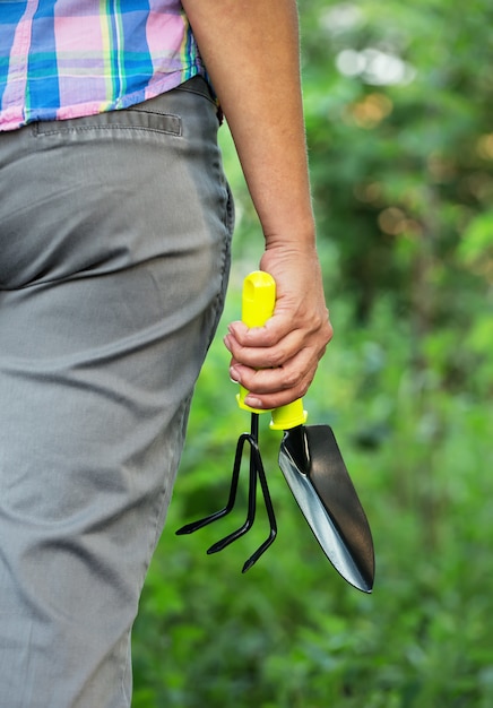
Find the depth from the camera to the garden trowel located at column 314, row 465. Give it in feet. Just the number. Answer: 4.6
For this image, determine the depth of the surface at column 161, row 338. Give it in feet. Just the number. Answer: 4.2
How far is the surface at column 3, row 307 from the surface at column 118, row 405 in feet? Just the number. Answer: 0.4
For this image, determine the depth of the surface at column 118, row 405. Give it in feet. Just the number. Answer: 4.0
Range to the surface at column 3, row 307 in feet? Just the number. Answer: 4.2
